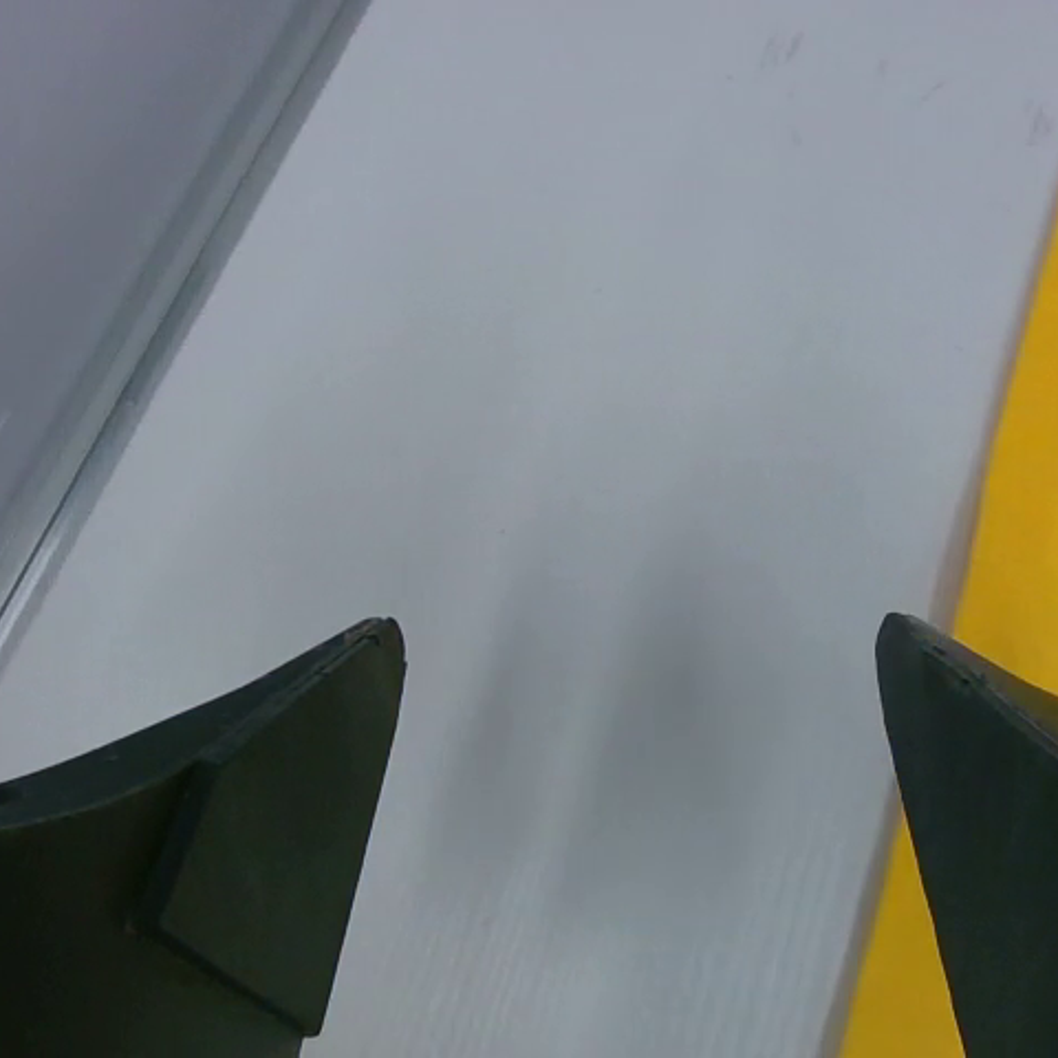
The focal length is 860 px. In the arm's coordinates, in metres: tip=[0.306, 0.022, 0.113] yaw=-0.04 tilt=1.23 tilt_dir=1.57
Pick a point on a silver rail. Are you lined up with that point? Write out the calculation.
Silver rail: at (124, 419)
Where the gripper would land if lowered straight down: (673, 720)
Gap right in the image ≈ -0.189 m
Gap up in the image ≈ 0.105 m
Image right, in the arm's axes = (cos(yaw), sin(yaw)) = (cos(-0.04), sin(-0.04)) = (0.999, -0.040)
Image up, in the arm's axes = (-sin(yaw), cos(yaw)) = (0.040, 0.999)
Move = gap right · image right + gap up · image up = -0.189 · (0.999, -0.040) + 0.105 · (0.040, 0.999) = (-0.185, 0.112) m
Target = tip + move = (0.306, 0.022) + (-0.185, 0.112) = (0.121, 0.134) m
Length of the move = √((-0.185)² + 0.112²) = 0.216 m
Lined up (within 0.02 m)? 0.216 ≥ 0.02, so no
